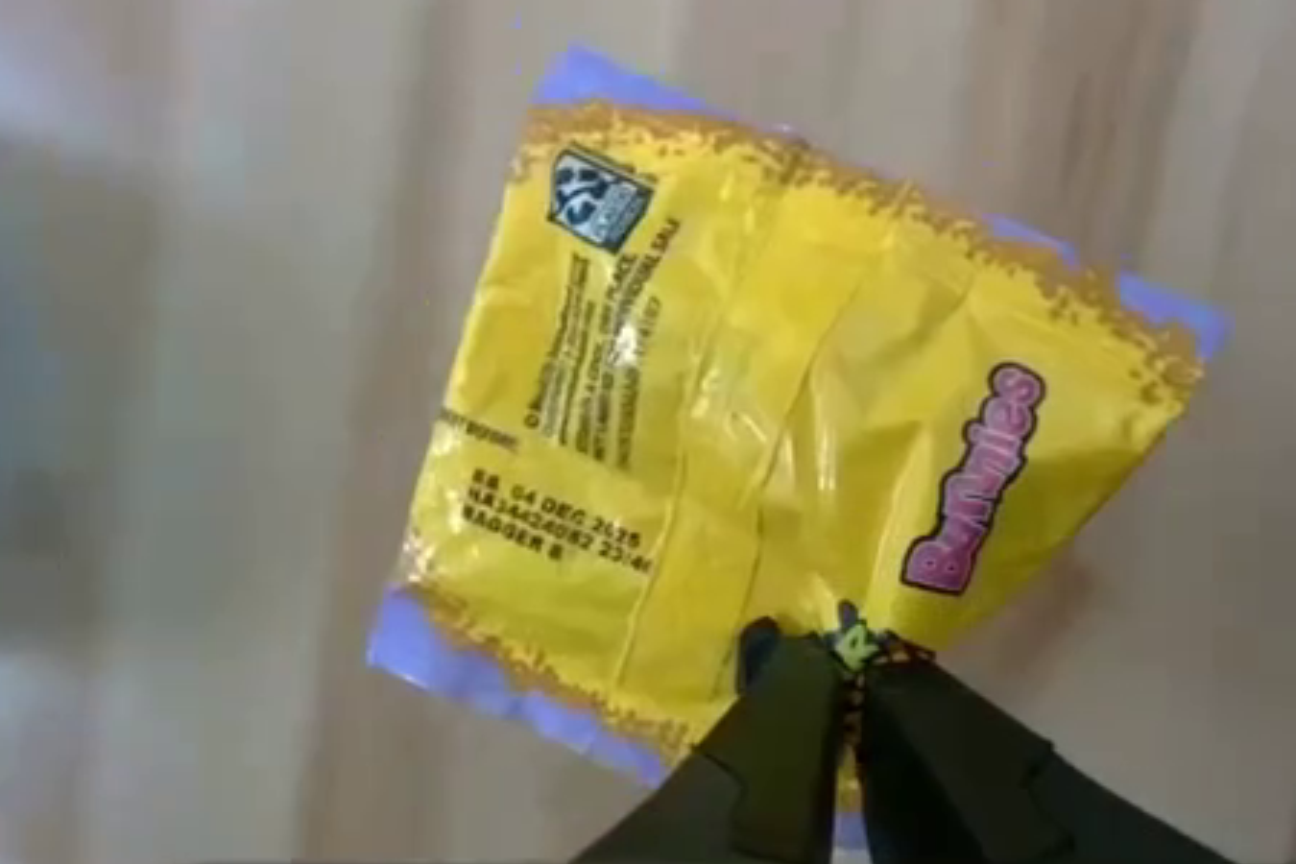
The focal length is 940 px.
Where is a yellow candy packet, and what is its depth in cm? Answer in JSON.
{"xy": [813, 396], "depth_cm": 9.7}
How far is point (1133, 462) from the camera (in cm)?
9.3
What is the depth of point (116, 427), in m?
0.170
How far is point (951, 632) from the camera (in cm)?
9.7
